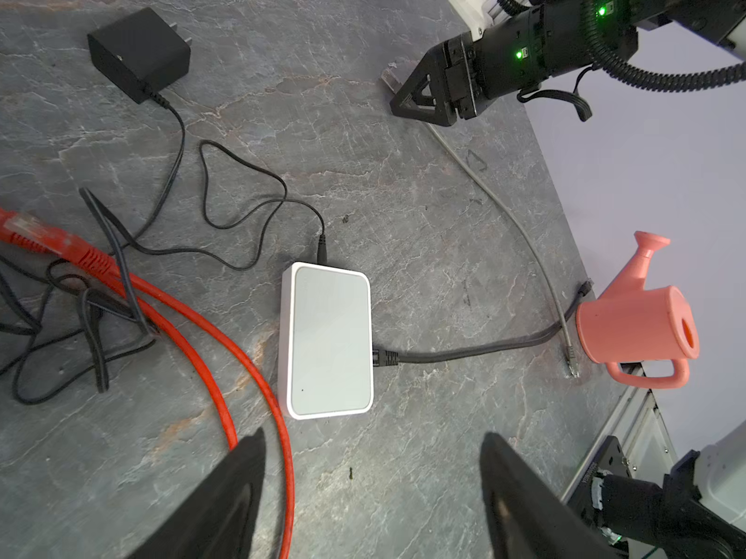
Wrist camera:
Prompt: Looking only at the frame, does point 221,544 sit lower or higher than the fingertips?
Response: Point 221,544 is lower in the frame.

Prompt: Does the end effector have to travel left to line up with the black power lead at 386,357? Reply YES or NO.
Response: NO.

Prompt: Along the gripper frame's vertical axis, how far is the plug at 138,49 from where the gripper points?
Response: The up/down move of the end effector in its own frame that lines it up with the plug at 138,49 is 11.9 cm up.

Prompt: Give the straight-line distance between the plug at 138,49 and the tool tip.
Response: 26.6 cm from the fingertips.

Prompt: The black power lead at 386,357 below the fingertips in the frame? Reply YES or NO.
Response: NO.

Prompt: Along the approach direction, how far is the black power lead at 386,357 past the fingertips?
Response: I'd say 15.2 cm.

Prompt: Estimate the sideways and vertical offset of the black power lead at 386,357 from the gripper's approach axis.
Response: The gripper should go 2.1 cm right and 9.4 cm down.

